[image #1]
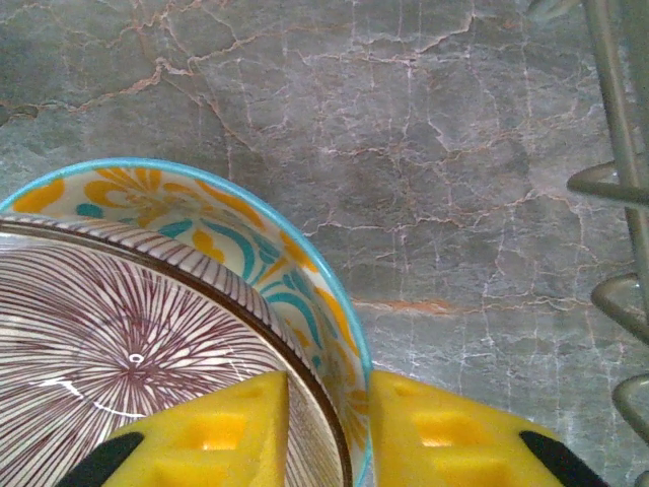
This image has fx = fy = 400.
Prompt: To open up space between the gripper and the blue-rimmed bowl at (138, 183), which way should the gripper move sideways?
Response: right

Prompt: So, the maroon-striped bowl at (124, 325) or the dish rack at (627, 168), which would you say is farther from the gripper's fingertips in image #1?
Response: the dish rack

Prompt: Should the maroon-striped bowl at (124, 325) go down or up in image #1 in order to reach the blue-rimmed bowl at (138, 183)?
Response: up

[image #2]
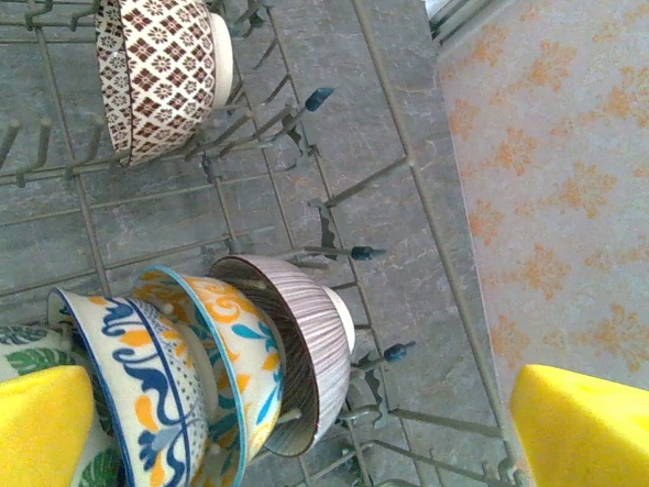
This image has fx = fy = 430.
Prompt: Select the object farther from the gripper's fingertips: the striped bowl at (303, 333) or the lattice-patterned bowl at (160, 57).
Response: the lattice-patterned bowl

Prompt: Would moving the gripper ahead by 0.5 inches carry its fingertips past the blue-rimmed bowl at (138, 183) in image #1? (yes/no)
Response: no

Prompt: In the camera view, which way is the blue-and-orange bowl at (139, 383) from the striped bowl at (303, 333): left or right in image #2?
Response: left

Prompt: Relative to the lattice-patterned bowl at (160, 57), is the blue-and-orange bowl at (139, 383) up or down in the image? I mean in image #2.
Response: down

